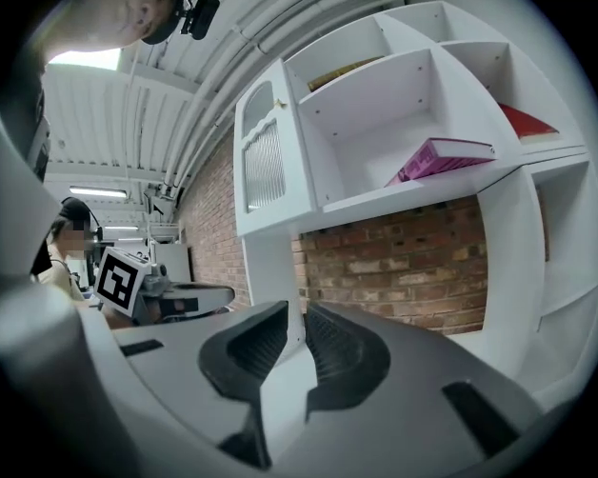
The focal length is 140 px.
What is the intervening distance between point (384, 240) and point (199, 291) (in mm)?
539

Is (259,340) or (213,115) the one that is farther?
(213,115)

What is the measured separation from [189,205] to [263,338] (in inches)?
110.01

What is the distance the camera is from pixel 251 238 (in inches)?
18.92

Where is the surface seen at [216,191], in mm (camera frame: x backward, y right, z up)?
(-1308, -840, 476)

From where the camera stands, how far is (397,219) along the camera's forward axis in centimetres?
44.0

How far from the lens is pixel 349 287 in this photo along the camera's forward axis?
55.5 cm

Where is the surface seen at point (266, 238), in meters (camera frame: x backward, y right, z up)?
(-0.531, -0.123, 0.002)

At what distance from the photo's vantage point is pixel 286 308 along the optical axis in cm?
10.3

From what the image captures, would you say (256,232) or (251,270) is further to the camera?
(251,270)

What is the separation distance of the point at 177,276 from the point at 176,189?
5.067 ft

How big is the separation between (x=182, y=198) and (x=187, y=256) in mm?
1421

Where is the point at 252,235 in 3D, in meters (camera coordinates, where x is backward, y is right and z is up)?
(-0.453, -0.149, 0.010)

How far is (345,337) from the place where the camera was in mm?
68

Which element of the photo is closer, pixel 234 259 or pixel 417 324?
pixel 417 324

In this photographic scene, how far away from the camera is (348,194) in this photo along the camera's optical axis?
0.485m

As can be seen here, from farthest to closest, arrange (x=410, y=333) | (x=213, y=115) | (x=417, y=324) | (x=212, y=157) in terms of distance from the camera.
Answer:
(x=212, y=157)
(x=213, y=115)
(x=417, y=324)
(x=410, y=333)

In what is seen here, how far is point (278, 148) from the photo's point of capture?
1.104ft

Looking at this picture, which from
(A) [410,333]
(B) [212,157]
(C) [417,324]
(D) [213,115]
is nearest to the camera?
(A) [410,333]

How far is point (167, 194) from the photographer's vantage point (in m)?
2.288

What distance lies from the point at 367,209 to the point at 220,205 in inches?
52.07

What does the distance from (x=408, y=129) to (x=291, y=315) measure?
0.826 metres

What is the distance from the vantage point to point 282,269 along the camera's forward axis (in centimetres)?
57.5
